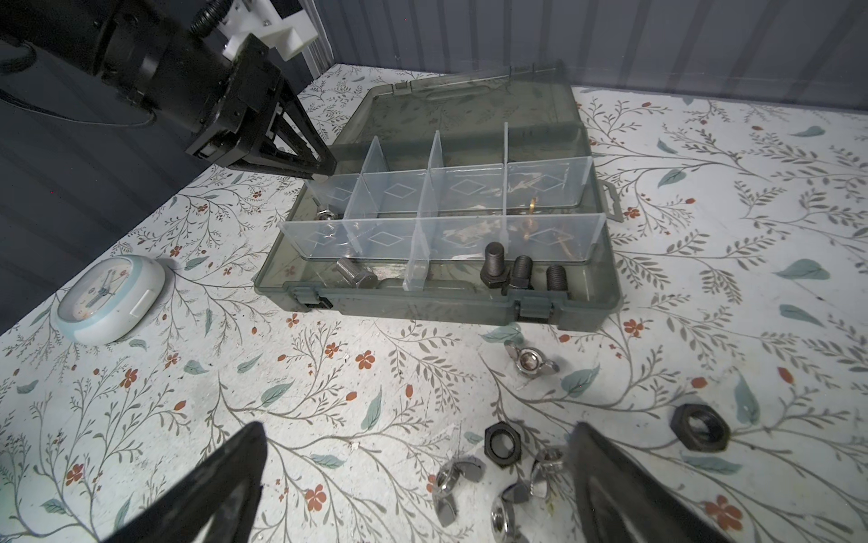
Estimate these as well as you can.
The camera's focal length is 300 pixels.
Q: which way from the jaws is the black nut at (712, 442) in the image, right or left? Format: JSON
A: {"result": "right"}
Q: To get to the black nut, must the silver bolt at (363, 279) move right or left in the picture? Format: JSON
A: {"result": "right"}
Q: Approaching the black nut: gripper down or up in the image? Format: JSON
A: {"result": "down"}
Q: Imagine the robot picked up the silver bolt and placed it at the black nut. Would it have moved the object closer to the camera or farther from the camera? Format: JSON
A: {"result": "closer"}
